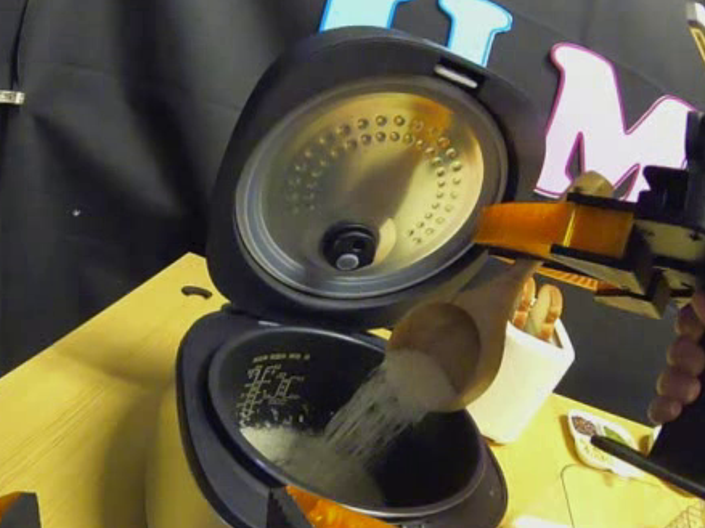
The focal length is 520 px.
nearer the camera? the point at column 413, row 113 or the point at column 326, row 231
the point at column 413, row 113

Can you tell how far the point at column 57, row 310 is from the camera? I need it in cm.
~85.2 cm

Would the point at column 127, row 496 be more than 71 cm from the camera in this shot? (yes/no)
no

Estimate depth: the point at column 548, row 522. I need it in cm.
~51.1 cm

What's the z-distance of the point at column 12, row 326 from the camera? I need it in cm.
~82.1 cm

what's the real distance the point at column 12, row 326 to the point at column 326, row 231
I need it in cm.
~78.7 cm

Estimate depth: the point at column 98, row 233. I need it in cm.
~82.9 cm

